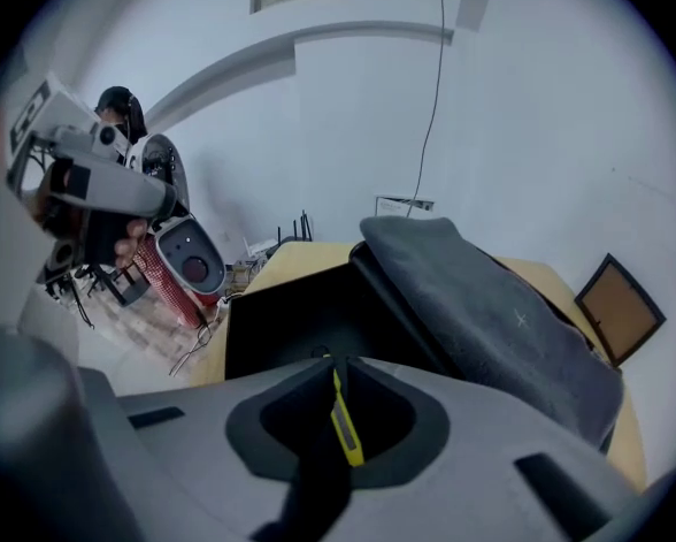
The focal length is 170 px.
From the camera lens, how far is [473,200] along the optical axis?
0.59m

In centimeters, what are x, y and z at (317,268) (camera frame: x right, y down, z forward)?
(-3.1, -0.4, 26.9)

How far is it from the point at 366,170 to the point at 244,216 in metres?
0.88

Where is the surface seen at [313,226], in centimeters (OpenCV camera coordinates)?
(-14.0, -25.4, 95.8)

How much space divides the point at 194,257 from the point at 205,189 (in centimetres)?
71.3

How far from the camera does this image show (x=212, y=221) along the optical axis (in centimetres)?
118.7

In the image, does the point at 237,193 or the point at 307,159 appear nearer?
the point at 307,159

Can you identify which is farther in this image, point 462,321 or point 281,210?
point 281,210

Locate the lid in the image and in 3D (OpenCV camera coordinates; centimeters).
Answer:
[486, 317], at (9.2, 2.8, 8.6)

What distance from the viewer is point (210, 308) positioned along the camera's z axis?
1136mm

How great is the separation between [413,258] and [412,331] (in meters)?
0.06

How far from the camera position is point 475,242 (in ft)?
2.02

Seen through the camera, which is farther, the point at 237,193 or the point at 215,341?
the point at 237,193

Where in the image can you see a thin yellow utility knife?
(345, 425)

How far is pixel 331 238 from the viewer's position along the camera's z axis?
985mm

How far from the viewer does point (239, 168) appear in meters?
0.90

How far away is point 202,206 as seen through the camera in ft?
3.67

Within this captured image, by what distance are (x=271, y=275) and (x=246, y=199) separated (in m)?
1.03

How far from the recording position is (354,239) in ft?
3.15
